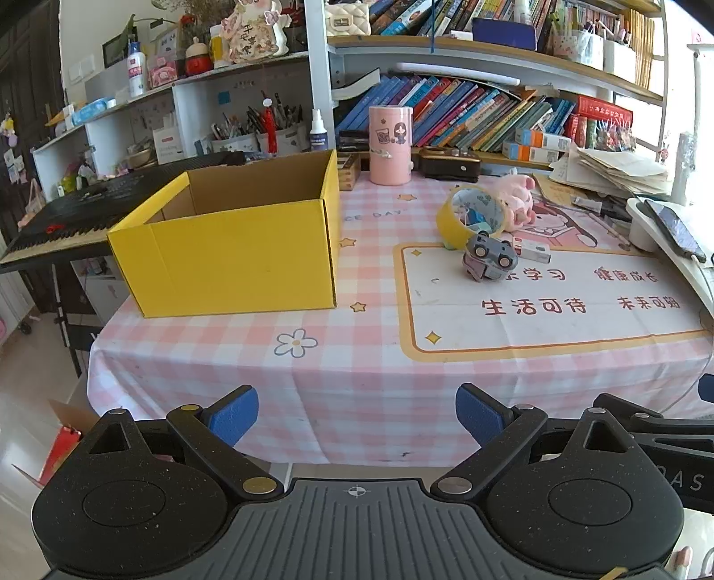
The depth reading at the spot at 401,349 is 29.8 centimeters.
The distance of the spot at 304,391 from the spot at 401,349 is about 9.7 centimeters.
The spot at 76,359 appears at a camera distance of 98.2 centimeters.
